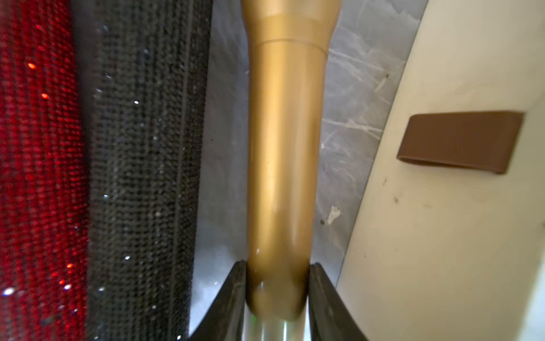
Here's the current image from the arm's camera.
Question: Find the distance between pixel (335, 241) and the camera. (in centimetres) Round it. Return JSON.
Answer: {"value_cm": 12}

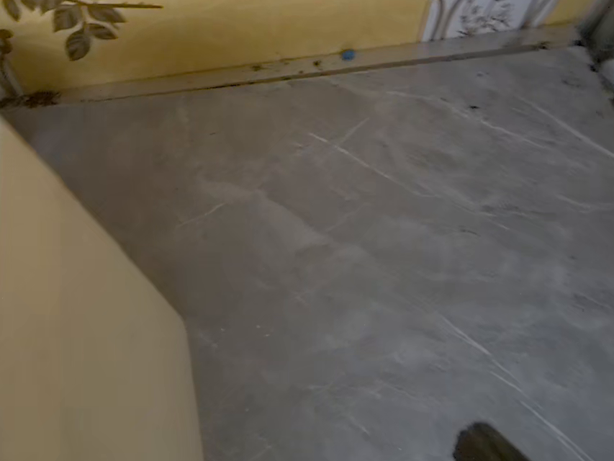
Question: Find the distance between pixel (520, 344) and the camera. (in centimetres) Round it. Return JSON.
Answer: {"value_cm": 41}

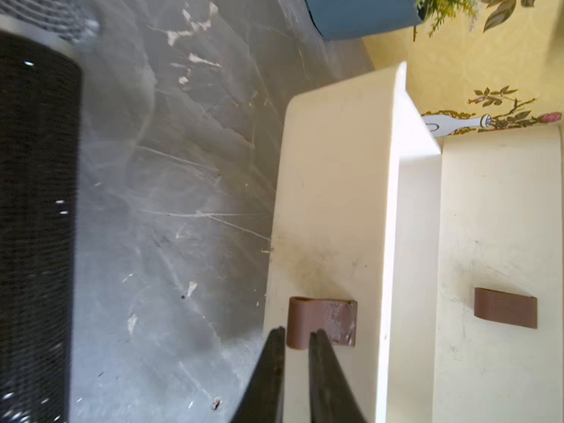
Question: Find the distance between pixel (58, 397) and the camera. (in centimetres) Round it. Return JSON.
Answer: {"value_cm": 12}

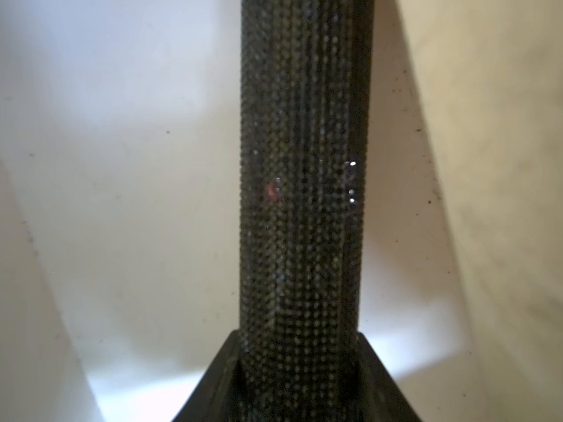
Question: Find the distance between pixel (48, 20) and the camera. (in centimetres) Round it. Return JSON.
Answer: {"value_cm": 8}

